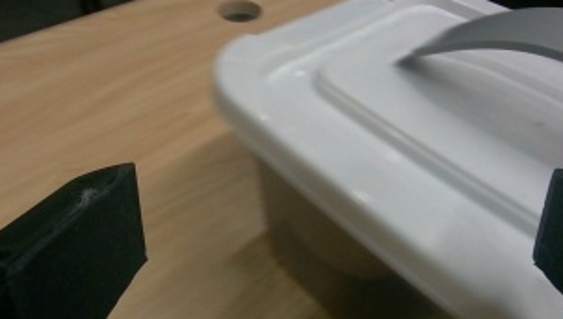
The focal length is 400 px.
**Question:** From the camera, how far is point x=348, y=147?
Options: 6.3 inches | 10.5 inches
**Answer:** 6.3 inches

**Question:** Of point x=186, y=267 and point x=223, y=13, which is a longer way from the camera?
Options: point x=186, y=267 | point x=223, y=13
**Answer:** point x=223, y=13

**Question:** Need to know how much deeper point x=183, y=273 is than point x=424, y=236.
Options: 2.4 inches | 4.8 inches
**Answer:** 4.8 inches

**Question:** is the camera less than 10 inches away from point x=268, y=60
Options: Yes | No
**Answer:** Yes

**Question:** Give the 3D distance separating point x=183, y=273 and point x=223, y=13.
Options: 9.0 inches | 12.9 inches
**Answer:** 12.9 inches

**Question:** Has point x=259, y=13 got more than 35 inches of space between it and the camera?
Options: Yes | No
**Answer:** No

**Question:** In the actual world, point x=424, y=236 is how far from point x=259, y=13?
Options: 7.9 inches | 4.0 inches | 30.7 inches | 15.5 inches
**Answer:** 15.5 inches

**Question:** Calculate the distance from point x=348, y=147 to point x=186, y=267.
Options: 3.9 inches | 2.7 inches | 5.8 inches
**Answer:** 5.8 inches

